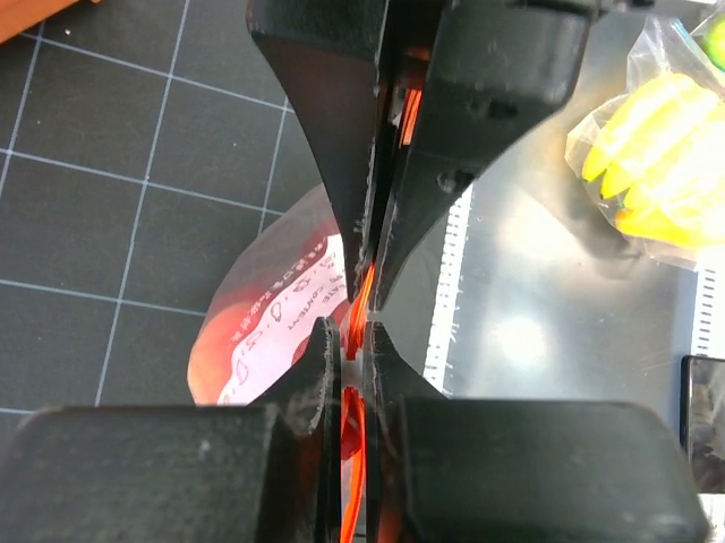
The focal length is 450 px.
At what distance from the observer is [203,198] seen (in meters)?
0.416

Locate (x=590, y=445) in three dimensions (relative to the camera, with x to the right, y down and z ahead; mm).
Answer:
(18, 13, 34)

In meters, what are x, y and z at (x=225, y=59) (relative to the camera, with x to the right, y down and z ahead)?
(-0.133, -0.208, 0.428)

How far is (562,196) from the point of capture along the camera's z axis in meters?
0.523

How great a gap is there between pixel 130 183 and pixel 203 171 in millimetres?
64

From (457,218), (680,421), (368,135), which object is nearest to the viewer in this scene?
(368,135)

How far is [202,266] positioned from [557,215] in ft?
1.303

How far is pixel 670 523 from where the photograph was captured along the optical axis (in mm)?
31

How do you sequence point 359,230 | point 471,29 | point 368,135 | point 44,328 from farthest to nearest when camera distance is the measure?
point 44,328, point 359,230, point 368,135, point 471,29

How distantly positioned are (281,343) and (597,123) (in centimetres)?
44.1

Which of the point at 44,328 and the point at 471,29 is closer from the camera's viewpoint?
the point at 471,29

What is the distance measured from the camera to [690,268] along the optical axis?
0.511 meters

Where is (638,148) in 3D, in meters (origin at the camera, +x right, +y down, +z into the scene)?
(0.289, -0.132, 0.463)

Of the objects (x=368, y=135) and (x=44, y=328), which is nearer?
(x=368, y=135)

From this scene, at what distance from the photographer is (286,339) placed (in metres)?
0.189

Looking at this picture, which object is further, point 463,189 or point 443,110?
point 463,189

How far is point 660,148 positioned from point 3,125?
2.046 ft

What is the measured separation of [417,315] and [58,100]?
1.270ft

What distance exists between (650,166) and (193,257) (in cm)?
47.1

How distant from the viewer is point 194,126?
417mm

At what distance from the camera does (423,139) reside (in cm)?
9.3

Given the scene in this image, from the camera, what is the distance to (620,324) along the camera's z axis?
535 millimetres

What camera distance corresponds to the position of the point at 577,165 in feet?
1.649
